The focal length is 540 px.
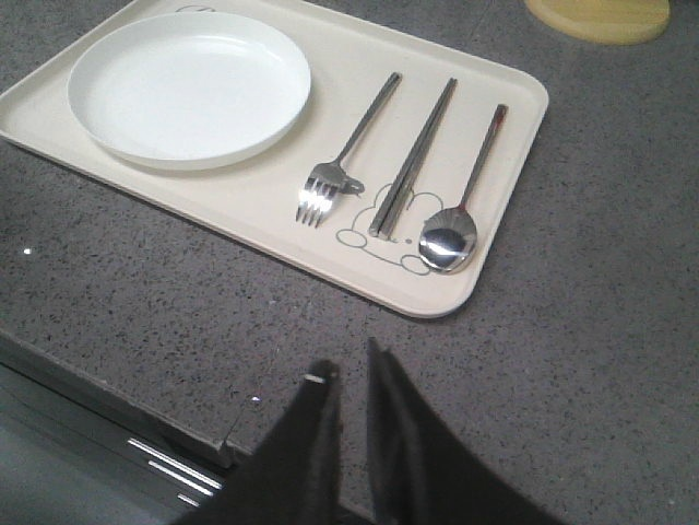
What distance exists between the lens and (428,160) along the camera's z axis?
0.411 m

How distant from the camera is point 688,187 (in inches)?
16.15

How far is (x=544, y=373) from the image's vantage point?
1.028 feet

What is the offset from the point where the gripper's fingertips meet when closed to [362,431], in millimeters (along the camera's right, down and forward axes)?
(5, 65, 171)

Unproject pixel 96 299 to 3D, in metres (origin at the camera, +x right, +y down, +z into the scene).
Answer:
(-0.150, 0.030, 0.326)

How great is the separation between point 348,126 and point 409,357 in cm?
19.9

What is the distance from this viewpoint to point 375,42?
1.628 ft

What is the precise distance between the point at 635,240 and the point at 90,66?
43.3 centimetres

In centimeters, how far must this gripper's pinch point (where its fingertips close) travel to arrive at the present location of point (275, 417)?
18.7

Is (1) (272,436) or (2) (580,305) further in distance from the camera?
(2) (580,305)

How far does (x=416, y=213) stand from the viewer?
1.243 feet

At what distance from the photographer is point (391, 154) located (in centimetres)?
41.3

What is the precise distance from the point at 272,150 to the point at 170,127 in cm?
8.0

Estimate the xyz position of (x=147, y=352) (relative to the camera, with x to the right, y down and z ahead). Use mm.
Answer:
(-113, 58, 307)

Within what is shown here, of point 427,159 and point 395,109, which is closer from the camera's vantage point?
point 427,159

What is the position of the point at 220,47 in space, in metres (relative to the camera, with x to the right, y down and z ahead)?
(-0.110, -0.176, 0.472)

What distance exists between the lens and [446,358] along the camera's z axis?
31.6 cm

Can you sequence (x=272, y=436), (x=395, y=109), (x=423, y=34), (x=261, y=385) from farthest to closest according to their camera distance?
(x=423, y=34) > (x=395, y=109) > (x=261, y=385) > (x=272, y=436)

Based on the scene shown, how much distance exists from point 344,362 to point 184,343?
93 mm

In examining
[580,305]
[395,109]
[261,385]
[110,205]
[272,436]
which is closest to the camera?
[272,436]

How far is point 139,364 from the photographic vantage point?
0.303m

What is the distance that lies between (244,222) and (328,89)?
0.155 meters

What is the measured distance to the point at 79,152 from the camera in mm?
394

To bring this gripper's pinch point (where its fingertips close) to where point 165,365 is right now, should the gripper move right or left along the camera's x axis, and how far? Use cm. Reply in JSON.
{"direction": "left", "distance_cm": 10.4}

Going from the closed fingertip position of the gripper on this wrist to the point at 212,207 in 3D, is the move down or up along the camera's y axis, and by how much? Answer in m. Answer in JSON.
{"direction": "up", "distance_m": 0.061}

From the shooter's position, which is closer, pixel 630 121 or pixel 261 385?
pixel 261 385

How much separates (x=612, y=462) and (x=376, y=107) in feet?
0.975
